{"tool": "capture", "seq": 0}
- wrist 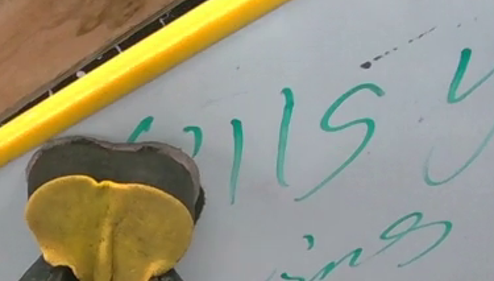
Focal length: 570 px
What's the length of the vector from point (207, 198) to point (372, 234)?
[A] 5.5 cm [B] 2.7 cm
[A] 5.5 cm
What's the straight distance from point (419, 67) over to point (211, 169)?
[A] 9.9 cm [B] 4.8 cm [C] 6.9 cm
[B] 4.8 cm
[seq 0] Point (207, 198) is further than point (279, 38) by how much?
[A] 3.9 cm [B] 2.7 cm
[B] 2.7 cm
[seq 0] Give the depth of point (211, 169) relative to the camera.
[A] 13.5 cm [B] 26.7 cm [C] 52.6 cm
[A] 13.5 cm
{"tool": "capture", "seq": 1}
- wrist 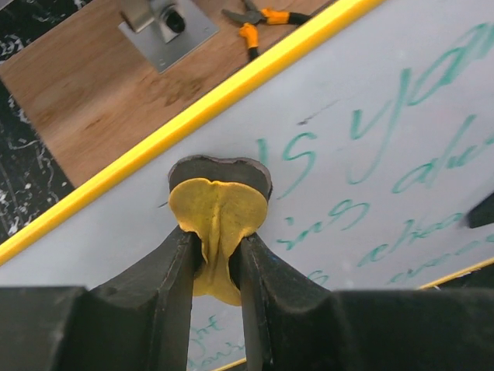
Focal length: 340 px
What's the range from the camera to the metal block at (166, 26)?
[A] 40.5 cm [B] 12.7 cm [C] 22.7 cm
[A] 40.5 cm
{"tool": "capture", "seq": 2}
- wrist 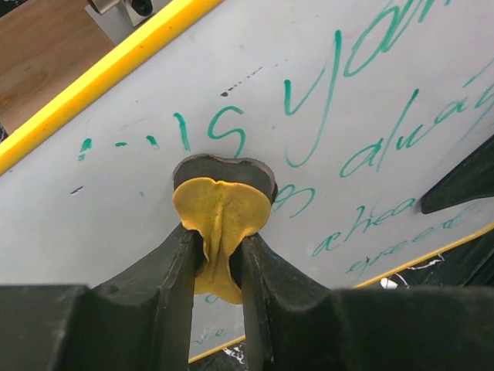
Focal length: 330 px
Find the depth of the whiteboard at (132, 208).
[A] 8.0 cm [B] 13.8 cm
[B] 13.8 cm
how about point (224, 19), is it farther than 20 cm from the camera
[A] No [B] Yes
[A] No
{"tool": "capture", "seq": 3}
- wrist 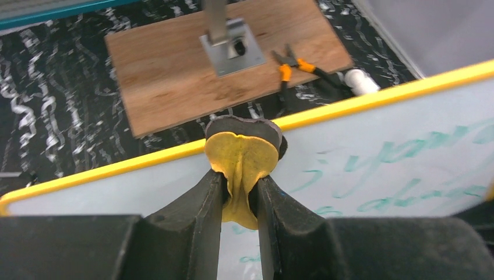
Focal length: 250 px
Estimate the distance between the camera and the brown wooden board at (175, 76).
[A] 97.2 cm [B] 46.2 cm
[B] 46.2 cm
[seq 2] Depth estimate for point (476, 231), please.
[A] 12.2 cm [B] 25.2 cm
[B] 25.2 cm
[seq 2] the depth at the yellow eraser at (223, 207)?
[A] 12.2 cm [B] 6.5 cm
[A] 12.2 cm
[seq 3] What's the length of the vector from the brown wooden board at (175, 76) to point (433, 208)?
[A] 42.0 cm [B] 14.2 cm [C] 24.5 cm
[A] 42.0 cm
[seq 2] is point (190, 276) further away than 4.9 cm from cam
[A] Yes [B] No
[A] Yes
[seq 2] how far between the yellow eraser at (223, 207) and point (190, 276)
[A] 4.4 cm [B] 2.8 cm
[B] 2.8 cm
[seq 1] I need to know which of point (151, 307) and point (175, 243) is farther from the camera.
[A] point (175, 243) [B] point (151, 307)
[A] point (175, 243)
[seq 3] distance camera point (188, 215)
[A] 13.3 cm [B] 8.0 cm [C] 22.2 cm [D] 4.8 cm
[B] 8.0 cm
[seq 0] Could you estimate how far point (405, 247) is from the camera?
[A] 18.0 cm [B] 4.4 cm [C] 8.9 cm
[A] 18.0 cm
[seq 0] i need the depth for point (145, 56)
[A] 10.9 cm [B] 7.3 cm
[A] 10.9 cm
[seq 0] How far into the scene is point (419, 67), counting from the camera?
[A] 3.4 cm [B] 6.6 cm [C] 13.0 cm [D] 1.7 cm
[C] 13.0 cm
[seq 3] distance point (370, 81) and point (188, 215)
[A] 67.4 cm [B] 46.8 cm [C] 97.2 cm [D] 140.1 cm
[B] 46.8 cm
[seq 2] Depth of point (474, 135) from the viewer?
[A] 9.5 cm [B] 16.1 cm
[B] 16.1 cm
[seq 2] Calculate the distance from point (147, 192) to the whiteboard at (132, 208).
1.1 cm
